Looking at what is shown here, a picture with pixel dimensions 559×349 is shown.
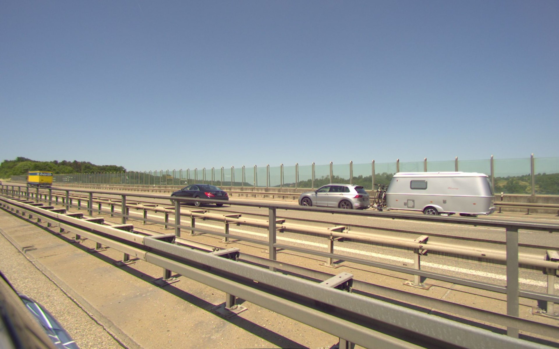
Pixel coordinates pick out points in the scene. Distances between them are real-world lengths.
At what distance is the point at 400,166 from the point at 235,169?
1977 cm

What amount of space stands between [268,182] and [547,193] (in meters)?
23.5

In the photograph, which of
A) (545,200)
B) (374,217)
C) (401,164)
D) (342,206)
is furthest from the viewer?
(401,164)

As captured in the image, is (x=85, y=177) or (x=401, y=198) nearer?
(x=401, y=198)

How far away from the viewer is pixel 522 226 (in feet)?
38.7

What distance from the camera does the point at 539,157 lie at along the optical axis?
57.2 feet

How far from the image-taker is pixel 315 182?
27709 mm

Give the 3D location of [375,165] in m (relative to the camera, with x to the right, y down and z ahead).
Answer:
(8.21, -0.63, 23.77)

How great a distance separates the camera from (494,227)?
453 inches

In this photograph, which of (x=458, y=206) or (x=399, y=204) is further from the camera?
(x=399, y=204)

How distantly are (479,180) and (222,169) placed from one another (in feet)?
95.3

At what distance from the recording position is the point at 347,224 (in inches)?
446

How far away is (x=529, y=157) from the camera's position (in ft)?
58.1

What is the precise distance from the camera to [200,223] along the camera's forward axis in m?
10.6

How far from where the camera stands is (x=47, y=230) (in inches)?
306

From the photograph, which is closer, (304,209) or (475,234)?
(475,234)

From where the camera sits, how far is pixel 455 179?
12845 mm

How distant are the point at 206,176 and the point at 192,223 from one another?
1184 inches

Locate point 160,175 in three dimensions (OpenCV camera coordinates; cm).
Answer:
(-1870, 34, 4752)

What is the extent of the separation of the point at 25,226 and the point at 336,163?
22.5 m

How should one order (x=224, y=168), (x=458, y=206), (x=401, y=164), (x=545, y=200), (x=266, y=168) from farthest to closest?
(x=224, y=168)
(x=266, y=168)
(x=401, y=164)
(x=458, y=206)
(x=545, y=200)

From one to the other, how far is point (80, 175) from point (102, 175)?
52.6ft

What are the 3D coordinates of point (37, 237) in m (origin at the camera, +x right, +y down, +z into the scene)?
(-5.80, 1.51, 7.08)
